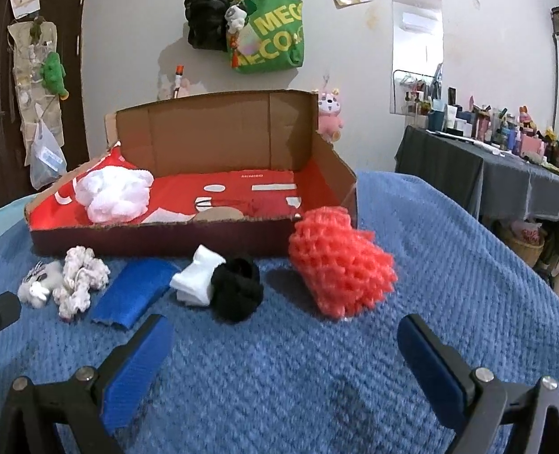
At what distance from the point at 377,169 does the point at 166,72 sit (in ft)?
4.013

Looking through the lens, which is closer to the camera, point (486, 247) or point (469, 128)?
point (486, 247)

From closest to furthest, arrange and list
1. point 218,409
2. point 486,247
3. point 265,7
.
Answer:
point 218,409 < point 486,247 < point 265,7

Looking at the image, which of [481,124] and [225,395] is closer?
[225,395]

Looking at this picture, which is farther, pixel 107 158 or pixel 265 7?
pixel 265 7

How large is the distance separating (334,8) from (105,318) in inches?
56.88

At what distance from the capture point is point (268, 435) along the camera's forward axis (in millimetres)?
102

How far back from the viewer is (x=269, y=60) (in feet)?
3.372

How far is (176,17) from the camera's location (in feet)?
3.342

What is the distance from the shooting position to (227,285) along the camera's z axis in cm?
17.0

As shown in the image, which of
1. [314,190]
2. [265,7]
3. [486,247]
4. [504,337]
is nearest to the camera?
[504,337]

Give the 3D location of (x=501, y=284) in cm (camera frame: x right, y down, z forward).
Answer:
(20.2, 5.0, 18.5)

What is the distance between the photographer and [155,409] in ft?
0.363

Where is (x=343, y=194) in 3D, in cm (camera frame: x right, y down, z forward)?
(6.0, -3.1, 25.3)

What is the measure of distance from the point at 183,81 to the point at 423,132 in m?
1.144

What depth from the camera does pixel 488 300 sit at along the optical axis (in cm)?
17.2

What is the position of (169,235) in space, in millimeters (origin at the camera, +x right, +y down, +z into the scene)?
(-92, 6, 217)

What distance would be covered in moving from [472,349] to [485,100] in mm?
1648

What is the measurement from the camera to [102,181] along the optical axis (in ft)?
0.866

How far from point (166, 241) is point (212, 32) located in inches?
44.76

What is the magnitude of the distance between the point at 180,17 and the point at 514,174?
1.601m

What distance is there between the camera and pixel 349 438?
0.321 feet

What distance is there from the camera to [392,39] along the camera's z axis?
3.406 feet
